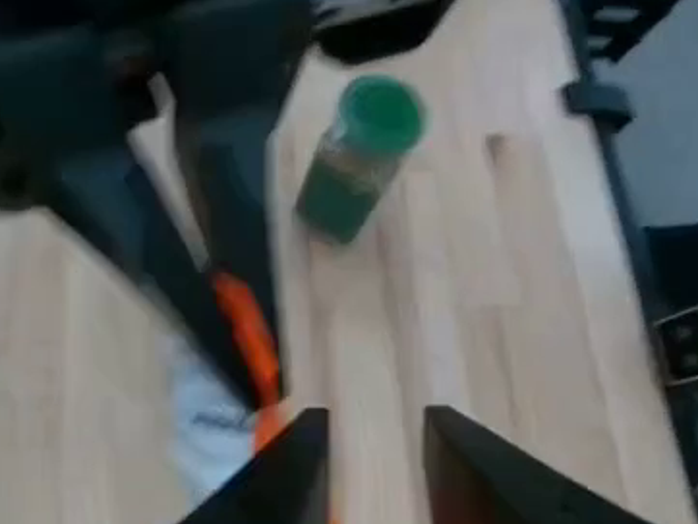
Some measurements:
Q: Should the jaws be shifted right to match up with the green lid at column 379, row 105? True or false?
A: True.
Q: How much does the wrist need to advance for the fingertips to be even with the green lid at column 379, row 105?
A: That'd be 224 mm.
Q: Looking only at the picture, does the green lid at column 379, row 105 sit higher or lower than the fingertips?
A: The green lid at column 379, row 105 is higher in the picture.
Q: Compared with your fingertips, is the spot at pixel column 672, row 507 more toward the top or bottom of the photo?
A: The spot at pixel column 672, row 507 is closer to the bottom edge than the fingertips.
